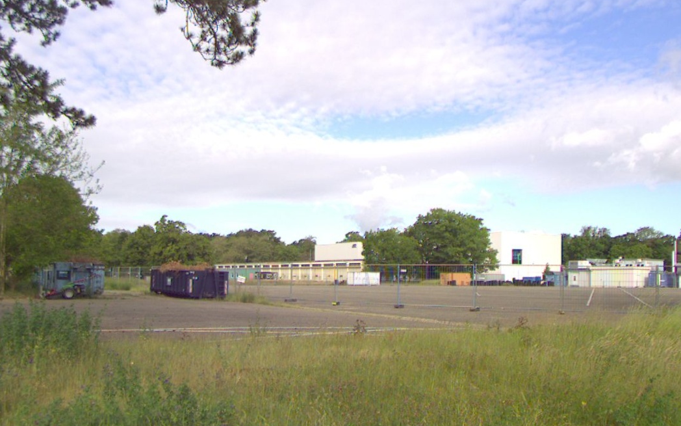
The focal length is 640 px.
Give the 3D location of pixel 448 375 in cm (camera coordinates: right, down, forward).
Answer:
(123, 182, 747)

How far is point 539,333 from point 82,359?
276 inches

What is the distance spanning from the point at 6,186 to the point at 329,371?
2644cm

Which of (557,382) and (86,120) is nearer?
(557,382)

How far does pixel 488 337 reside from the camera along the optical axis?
1071 cm

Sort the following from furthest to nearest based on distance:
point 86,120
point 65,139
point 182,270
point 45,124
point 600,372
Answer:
point 182,270, point 65,139, point 45,124, point 86,120, point 600,372

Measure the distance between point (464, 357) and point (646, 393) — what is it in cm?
236

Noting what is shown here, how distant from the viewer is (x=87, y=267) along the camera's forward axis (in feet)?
103

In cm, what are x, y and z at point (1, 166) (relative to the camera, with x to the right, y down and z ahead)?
(-1461, -197, 2641)

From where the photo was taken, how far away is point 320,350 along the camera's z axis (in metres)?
8.74

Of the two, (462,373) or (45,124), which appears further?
(45,124)

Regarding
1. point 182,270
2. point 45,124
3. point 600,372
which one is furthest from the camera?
point 182,270

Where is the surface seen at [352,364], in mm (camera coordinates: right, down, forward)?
(140, 1816, 7924)

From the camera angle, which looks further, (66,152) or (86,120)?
(66,152)

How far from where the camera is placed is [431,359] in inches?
322

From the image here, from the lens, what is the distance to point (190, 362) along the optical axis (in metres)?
7.73

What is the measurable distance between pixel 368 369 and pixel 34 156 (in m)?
27.6

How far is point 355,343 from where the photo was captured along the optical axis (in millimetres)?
9843

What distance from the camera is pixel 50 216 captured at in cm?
3099

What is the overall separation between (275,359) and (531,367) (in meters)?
3.19

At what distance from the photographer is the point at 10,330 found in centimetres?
697

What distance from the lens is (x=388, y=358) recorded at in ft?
28.3

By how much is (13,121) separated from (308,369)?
82.0ft
